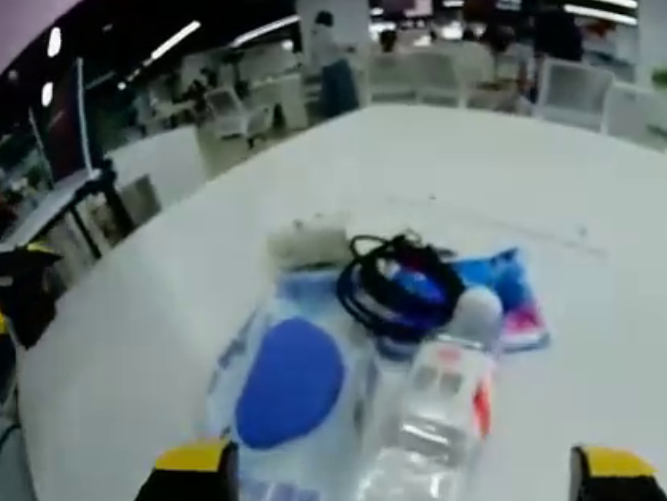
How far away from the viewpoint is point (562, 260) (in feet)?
0.930

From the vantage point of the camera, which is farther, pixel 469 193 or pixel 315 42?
pixel 315 42

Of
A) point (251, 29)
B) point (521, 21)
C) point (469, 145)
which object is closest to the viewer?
point (469, 145)

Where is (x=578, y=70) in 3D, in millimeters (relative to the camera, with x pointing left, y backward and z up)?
(-1248, -1298, 1070)

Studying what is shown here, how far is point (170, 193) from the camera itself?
1.896 meters

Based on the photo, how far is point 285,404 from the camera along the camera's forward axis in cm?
21.2

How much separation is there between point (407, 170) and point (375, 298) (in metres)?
0.337

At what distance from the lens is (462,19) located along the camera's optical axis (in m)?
2.514

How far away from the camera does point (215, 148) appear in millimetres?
3697

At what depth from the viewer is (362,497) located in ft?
0.489

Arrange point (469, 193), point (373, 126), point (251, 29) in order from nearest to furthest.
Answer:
1. point (469, 193)
2. point (373, 126)
3. point (251, 29)

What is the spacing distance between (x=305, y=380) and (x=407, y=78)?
9.548 ft

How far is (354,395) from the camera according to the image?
8.11 inches

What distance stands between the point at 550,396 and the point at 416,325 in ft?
0.357

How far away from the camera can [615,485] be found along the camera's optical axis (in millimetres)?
49

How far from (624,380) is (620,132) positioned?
3.019 meters

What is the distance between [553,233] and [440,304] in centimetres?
20.5

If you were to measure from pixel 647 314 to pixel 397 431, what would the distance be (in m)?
0.255

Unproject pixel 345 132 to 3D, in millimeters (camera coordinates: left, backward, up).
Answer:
(-20, -795, 289)

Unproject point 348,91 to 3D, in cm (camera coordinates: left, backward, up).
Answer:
(-9.0, -326.1, 166.7)

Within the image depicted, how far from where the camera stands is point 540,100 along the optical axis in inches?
60.72

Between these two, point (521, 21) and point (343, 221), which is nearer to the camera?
point (343, 221)

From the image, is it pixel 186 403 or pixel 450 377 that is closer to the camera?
pixel 450 377
